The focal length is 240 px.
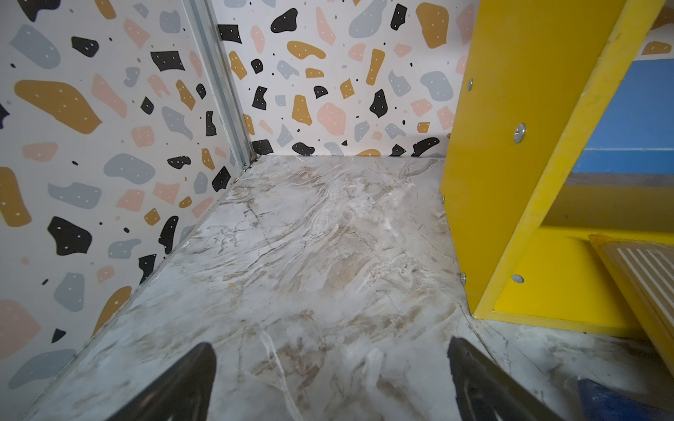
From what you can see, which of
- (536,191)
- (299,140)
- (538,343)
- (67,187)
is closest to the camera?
(536,191)

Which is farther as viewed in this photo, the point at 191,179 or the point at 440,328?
the point at 191,179

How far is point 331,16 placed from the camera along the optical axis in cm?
37.0

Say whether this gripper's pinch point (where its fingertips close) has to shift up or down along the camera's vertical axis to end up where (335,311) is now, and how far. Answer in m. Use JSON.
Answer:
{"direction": "down", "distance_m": 0.027}

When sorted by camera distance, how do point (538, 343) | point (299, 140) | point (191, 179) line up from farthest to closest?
1. point (299, 140)
2. point (191, 179)
3. point (538, 343)

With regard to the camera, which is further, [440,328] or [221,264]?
[221,264]

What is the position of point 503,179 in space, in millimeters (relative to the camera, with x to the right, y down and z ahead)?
(117, -27, 162)

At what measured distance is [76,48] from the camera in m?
0.251

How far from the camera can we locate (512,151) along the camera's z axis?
15.2 centimetres

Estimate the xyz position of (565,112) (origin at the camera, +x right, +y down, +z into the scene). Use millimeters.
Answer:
(107, -47, 109)

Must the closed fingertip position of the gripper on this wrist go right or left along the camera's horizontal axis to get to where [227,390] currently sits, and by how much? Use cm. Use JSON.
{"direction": "left", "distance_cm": 7.9}

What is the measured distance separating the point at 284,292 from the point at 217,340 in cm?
6.9

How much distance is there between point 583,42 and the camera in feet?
0.334

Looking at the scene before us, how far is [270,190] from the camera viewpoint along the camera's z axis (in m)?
0.390

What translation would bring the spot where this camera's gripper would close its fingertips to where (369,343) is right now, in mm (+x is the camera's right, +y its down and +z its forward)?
(32, 43, 102)

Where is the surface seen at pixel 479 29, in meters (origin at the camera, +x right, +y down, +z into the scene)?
(0.137, -0.168, 0.221)

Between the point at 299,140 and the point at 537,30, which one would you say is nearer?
the point at 537,30

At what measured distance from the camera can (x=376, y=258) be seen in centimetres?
26.4

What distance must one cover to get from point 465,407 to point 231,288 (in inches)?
8.95

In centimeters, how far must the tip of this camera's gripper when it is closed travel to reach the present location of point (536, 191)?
13.4

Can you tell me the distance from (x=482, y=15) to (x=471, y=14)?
0.590 ft

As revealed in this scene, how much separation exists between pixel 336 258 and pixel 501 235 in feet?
0.516

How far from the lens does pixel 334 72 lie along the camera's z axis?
414 mm

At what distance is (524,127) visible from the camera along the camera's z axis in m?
0.139

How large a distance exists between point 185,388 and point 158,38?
436 mm

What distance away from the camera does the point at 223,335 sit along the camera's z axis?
21.3 centimetres

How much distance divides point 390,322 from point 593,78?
0.185m
